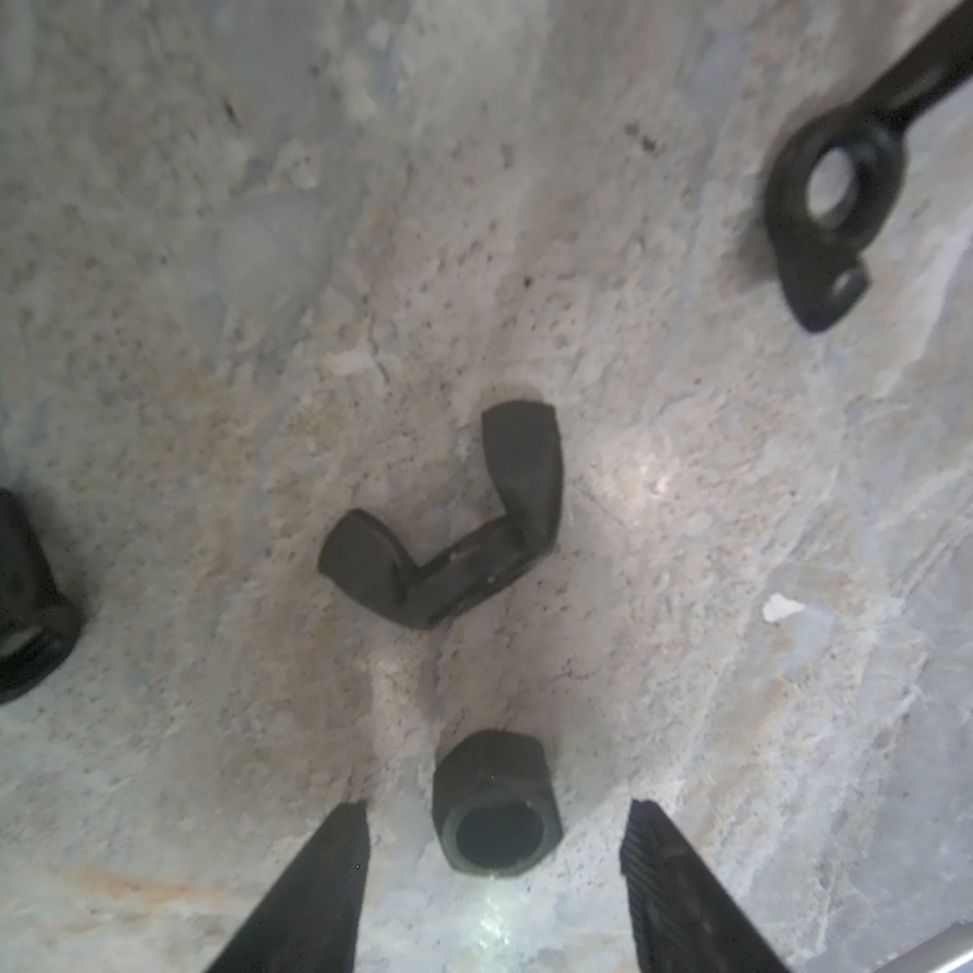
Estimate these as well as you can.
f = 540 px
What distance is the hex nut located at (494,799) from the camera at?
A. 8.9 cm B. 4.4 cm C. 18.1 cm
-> A
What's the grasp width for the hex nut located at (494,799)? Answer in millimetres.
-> 20 mm.
